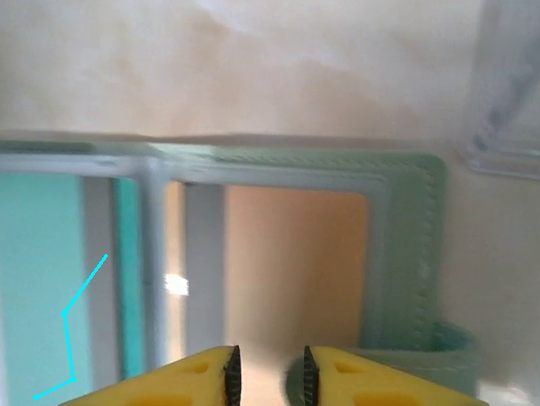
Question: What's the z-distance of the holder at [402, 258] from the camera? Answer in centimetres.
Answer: The depth is 10.2 centimetres.

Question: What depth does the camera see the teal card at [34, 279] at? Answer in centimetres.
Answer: Its depth is about 14.0 centimetres.

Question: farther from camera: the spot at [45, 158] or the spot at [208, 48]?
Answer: The spot at [45, 158].

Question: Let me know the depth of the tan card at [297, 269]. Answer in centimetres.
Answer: 11.0 centimetres or so.

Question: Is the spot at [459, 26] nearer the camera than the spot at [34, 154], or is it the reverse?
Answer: Looks like the spot at [459, 26].

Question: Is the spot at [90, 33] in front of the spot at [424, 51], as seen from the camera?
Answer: no

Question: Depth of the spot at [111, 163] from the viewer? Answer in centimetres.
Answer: The camera is 12.1 centimetres from the spot at [111, 163].

